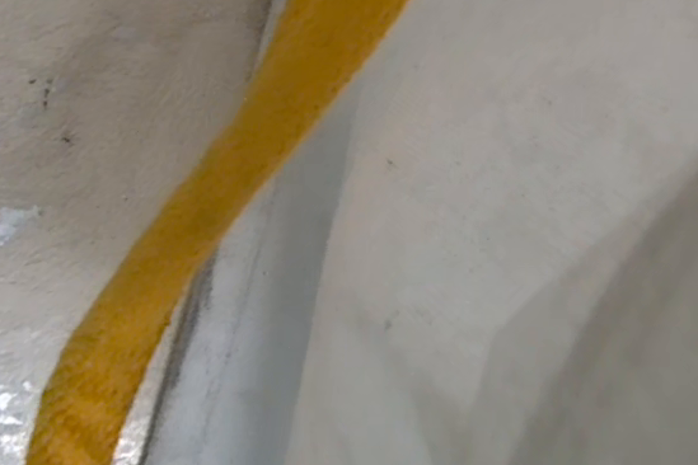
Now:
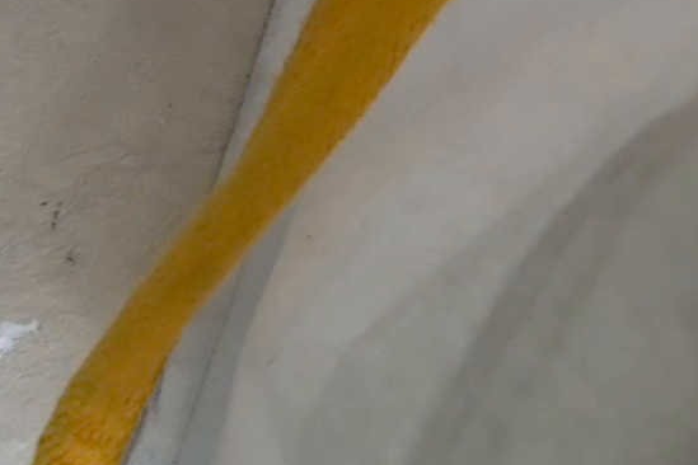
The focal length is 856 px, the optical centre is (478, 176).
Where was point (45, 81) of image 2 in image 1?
out of view
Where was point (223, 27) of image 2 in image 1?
out of view
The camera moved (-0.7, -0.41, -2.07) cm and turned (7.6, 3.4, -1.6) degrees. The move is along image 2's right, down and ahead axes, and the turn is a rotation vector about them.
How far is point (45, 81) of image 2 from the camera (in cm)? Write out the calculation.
In image 1: out of view, so can't triangulate
Depth ≈ 21.5 cm
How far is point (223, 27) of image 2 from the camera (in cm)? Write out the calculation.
In image 1: out of view, so can't triangulate
Depth ≈ 23.3 cm
